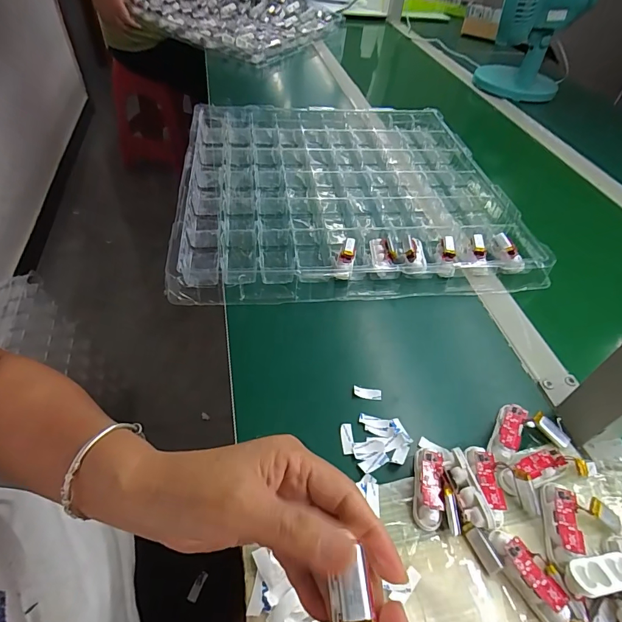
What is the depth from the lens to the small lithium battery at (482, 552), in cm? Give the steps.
Edges: (466, 522), (497, 573)
Physical size across the line of sight ~ 4.3 cm
Size in pixels = sqrt((497 - 466)**2 + (573 - 522)**2) = 60 px
Focal length ~ 390 px
Depth = focal length * physical size / size in pixels = 390 * 4.3 / 60 = 27.9 cm
